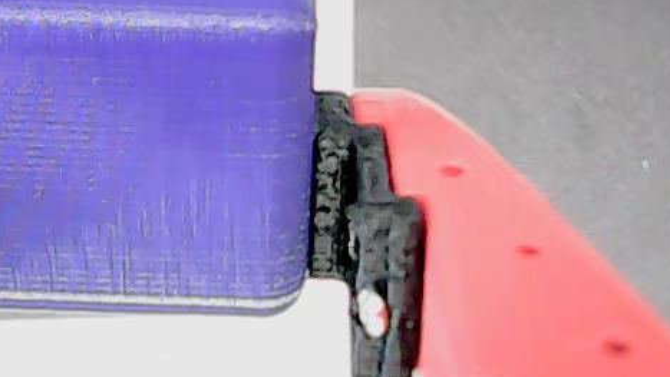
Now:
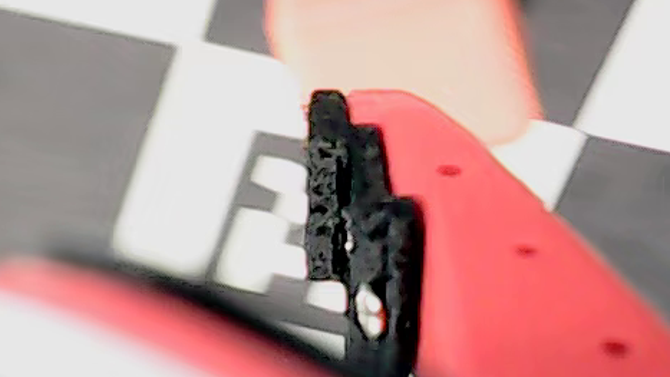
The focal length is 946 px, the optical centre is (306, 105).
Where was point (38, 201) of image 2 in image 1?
out of view
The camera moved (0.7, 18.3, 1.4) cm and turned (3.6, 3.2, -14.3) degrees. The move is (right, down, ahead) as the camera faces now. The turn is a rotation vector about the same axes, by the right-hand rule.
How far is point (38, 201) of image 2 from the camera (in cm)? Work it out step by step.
In image 1: out of view, so can't triangulate
Estimated depth ≈ 26.4 cm
